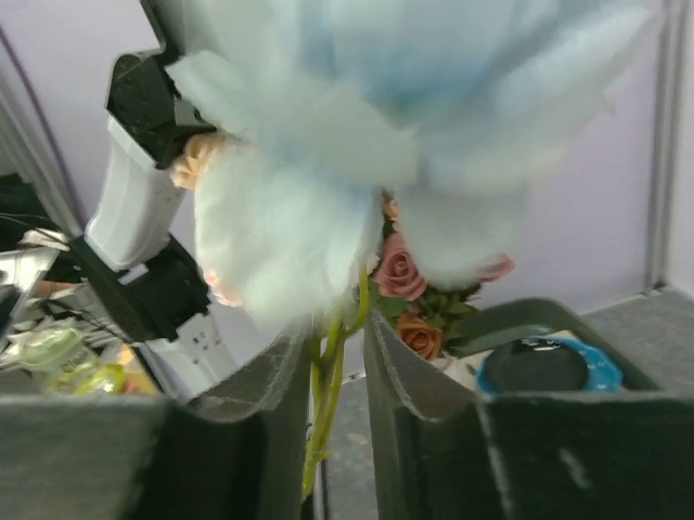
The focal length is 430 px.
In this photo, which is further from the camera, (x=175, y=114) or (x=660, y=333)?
(x=660, y=333)

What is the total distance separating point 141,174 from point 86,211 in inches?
15.89

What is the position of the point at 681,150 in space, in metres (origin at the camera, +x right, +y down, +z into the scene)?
(0.580, -0.192, 0.722)

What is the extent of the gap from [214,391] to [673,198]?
37.10 inches

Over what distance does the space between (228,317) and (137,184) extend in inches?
20.67

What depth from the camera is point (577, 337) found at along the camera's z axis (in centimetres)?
70.5

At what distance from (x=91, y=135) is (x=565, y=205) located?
0.803 meters

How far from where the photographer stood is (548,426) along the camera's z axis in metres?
0.039

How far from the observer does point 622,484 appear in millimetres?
31

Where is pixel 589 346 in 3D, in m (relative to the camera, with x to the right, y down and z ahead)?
(0.381, 0.132, 0.654)

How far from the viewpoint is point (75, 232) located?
648 millimetres

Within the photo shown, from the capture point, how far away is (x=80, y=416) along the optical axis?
3.6cm

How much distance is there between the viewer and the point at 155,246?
421mm

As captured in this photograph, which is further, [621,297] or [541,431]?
[621,297]

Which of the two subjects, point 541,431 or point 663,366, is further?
point 663,366

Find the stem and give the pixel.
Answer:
[325,412]

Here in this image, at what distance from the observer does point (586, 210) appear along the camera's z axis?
2.611 feet

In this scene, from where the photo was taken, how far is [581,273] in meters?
0.850
